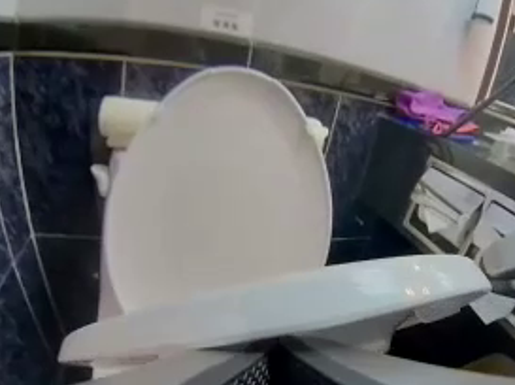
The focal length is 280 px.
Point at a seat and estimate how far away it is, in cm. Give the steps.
Location: (299, 299)
Edge pixels: (269, 278), (277, 337)
Size in the image = √((277 − 269)² + (337 − 278)²) = 60 px
Actual size ≈ 2.1 cm
Depth = focal length × actual size ÷ size in the image = 280 × 2.1 ÷ 60 = 9.8 cm
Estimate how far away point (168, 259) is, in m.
0.408
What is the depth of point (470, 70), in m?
0.700
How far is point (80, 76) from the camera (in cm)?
46.0
